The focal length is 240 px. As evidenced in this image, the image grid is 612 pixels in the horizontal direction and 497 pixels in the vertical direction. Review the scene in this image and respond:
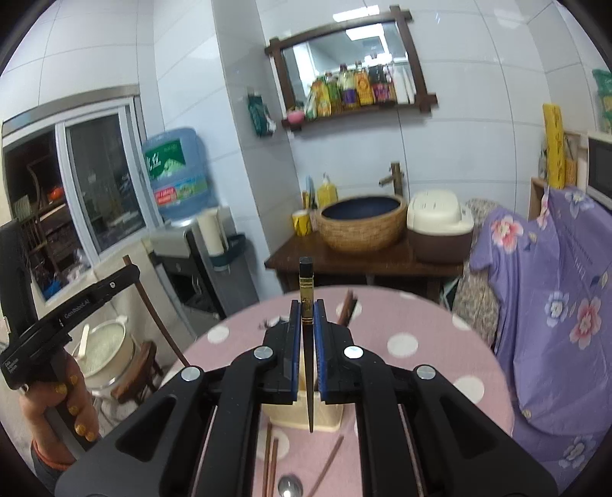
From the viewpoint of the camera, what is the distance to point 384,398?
0.051 meters

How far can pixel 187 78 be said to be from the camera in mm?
790

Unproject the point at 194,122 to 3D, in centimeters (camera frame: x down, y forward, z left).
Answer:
(-58.1, 89.4, 52.4)

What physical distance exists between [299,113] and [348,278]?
0.799 meters

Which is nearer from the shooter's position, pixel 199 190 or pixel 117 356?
pixel 117 356

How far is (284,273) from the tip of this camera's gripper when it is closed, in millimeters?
961

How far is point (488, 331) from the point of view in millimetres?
609

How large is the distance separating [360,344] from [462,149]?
96.9cm

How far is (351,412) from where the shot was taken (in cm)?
34.5

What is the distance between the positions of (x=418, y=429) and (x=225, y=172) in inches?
41.68

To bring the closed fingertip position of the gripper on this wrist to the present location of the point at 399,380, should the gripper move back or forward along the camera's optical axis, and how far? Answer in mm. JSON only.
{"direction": "back", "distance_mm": 68}

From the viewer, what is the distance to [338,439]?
0.296 m

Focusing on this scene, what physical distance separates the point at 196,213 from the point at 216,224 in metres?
0.172

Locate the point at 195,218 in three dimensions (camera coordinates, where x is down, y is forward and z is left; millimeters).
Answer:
(-120, 899, 463)

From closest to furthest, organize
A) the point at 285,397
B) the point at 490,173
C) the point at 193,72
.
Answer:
the point at 285,397, the point at 193,72, the point at 490,173

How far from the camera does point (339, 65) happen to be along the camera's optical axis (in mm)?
890

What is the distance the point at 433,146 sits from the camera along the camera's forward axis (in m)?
0.905

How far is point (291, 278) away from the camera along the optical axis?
1.013m

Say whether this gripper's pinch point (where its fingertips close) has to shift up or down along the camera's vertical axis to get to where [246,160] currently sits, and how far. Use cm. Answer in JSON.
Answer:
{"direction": "up", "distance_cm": 39.4}

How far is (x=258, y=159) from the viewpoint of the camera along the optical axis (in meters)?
0.971

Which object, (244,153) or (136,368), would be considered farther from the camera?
(244,153)

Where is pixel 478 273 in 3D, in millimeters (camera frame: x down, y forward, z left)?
(87, 628, -575)

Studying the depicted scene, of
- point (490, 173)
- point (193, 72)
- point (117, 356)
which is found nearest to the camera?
point (117, 356)

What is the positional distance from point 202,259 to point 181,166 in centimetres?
39.7

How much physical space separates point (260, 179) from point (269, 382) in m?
1.011

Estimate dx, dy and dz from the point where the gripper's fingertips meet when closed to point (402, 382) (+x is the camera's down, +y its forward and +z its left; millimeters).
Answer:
(6, -69, -29)
